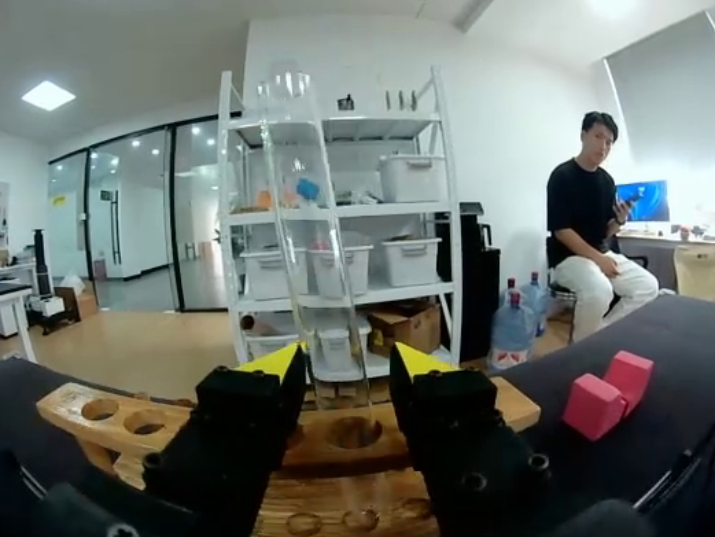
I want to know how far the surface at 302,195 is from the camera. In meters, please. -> 0.10
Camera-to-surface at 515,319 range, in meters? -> 1.38
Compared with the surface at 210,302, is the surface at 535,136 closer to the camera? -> Yes
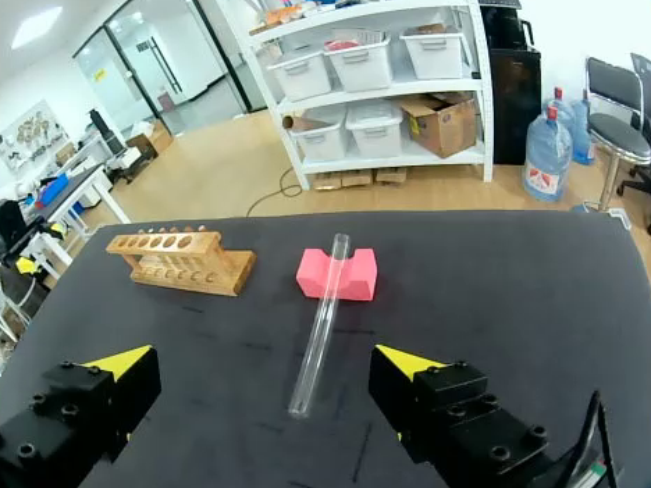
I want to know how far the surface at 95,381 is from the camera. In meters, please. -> 0.05
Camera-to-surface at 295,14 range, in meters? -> 1.09
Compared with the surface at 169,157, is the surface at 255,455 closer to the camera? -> Yes
